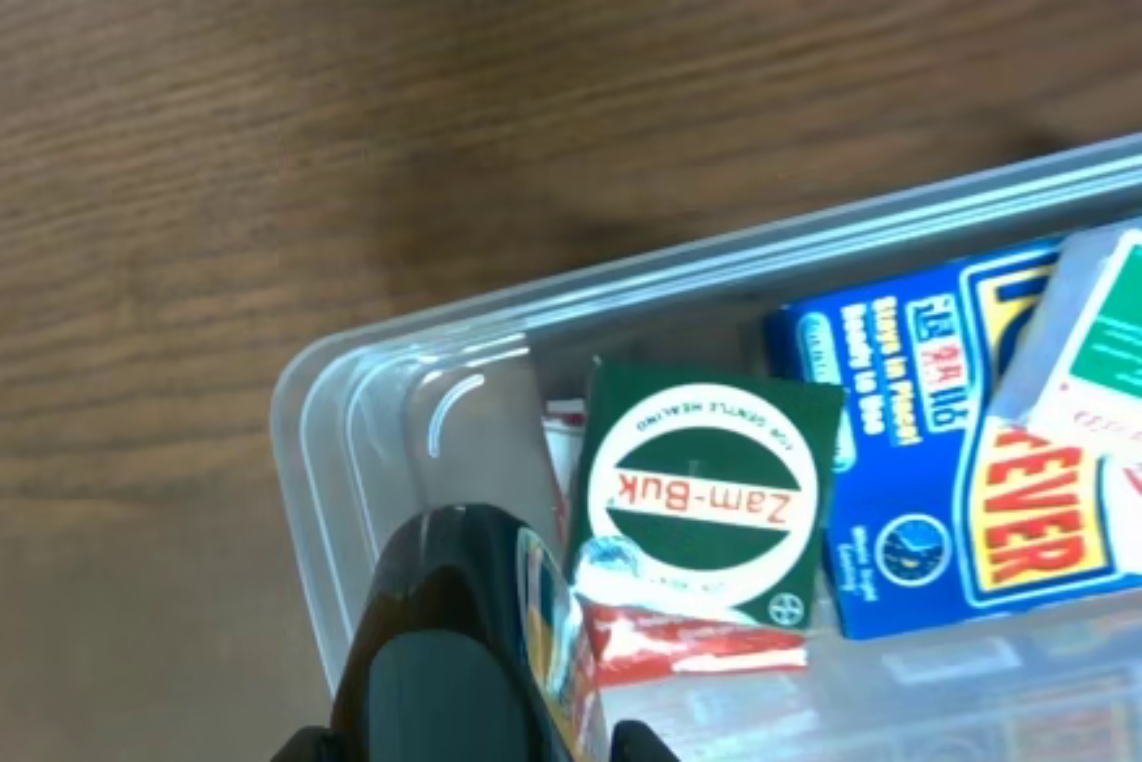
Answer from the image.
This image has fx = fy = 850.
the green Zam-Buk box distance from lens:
207 mm.
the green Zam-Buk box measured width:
61 mm.
